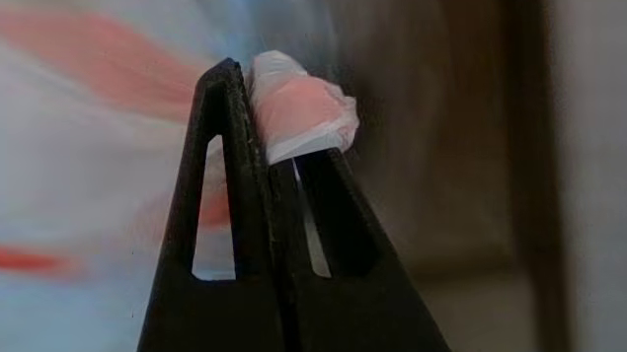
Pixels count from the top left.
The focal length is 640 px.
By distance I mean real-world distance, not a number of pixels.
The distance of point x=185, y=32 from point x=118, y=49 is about 50 millimetres.
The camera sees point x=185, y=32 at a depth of 442 millimetres.
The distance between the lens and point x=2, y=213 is 401 millimetres.
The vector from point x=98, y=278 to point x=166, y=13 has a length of 199 millimetres.
